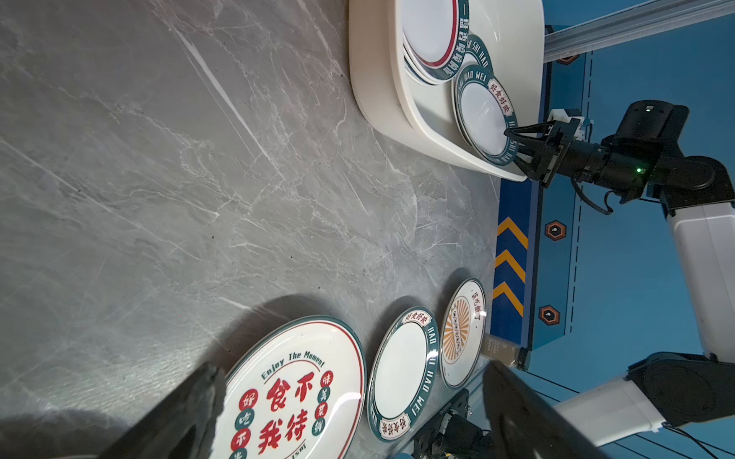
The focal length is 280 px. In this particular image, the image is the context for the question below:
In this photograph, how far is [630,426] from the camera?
1.291 feet

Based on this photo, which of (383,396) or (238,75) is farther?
(383,396)

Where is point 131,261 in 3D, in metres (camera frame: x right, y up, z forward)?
(-0.165, -0.021, 0.188)

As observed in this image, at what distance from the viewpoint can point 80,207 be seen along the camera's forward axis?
0.17 m

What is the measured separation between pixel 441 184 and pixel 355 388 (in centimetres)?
32.5

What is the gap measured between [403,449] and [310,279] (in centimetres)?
36.1

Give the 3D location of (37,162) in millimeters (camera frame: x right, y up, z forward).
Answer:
(-191, 36, 150)

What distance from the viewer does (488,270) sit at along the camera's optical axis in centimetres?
69.3

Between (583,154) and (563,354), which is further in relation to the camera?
(563,354)

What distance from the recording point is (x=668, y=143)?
417 millimetres

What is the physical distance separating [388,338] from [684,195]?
0.43m

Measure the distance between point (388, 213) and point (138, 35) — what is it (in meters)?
0.30

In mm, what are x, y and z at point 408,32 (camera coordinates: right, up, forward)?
(49, 229, 343)

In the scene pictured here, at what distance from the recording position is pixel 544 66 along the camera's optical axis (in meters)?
0.71

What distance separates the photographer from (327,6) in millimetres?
286

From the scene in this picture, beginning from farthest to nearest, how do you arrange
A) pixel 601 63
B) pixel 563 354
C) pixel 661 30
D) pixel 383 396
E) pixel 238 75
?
pixel 563 354, pixel 601 63, pixel 661 30, pixel 383 396, pixel 238 75

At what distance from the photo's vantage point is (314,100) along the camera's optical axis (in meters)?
0.29

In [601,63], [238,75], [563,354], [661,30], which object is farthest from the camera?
[563,354]

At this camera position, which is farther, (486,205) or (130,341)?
(486,205)

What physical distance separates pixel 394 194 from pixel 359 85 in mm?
151

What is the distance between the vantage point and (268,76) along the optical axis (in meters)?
0.25

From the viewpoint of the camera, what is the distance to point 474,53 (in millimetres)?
512

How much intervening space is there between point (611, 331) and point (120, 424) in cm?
84.9
